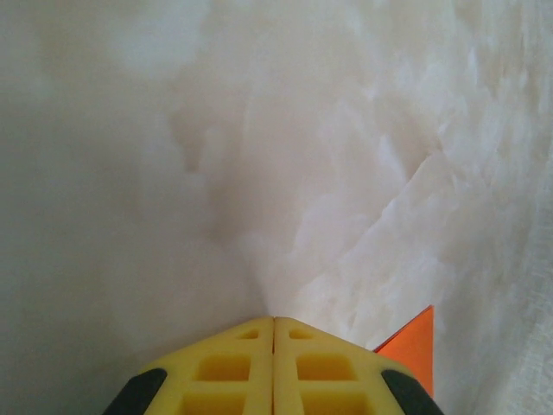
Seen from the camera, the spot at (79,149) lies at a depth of 6 cm.
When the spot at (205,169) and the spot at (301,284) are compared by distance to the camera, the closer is the spot at (205,169).
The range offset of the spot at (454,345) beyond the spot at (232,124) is 10 cm.
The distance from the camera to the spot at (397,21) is 12 cm.
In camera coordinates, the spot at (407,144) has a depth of 13 cm.
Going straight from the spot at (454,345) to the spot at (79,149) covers 20 cm.
